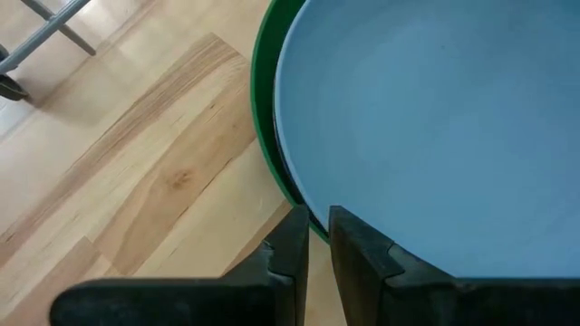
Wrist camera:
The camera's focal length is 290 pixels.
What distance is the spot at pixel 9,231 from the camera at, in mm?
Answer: around 197 mm
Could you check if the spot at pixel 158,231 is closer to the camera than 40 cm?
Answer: yes
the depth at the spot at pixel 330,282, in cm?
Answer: around 18.5 cm
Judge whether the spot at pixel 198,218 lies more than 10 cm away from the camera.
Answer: yes
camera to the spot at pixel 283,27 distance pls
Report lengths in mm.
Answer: around 178 mm
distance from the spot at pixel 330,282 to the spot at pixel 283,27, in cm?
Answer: around 16.0 cm
